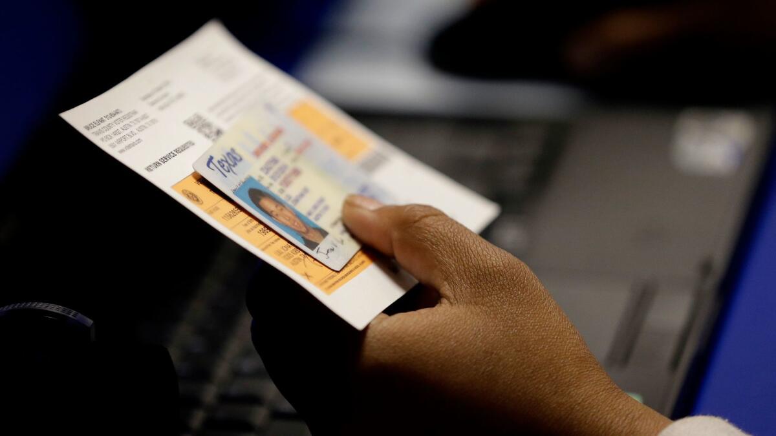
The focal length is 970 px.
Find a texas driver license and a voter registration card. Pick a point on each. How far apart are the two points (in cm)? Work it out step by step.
Texas driver license: pixel (288, 181), depth ≈ 29.1 cm
Voter registration card: pixel (267, 166), depth ≈ 28.8 cm
Difference across the image ≈ 0.7 cm
Depth difference = 29.1 - 28.8 = 0.3 cm
Straight-line distance = sqrt(difference across the image^2 + depth difference^2) = sqrt(0.7^2 + 0.3^2) = 0.8 cm
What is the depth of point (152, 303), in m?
0.308
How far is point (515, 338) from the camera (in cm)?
26.4
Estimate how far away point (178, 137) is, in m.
0.277
